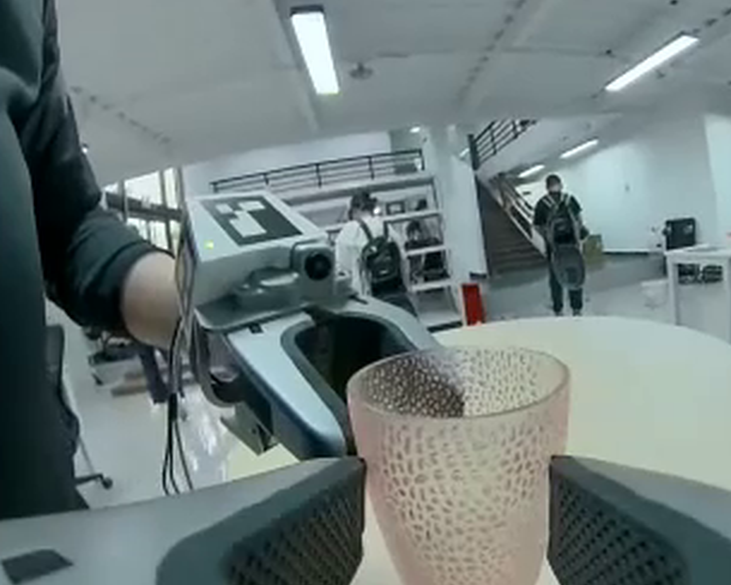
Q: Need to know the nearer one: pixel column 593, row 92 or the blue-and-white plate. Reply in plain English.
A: I don't see the blue-and-white plate anywhere in the frame.
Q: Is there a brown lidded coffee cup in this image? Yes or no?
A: no
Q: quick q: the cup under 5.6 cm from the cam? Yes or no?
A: no
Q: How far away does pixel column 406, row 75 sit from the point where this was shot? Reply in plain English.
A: Estimated at 359 cm.
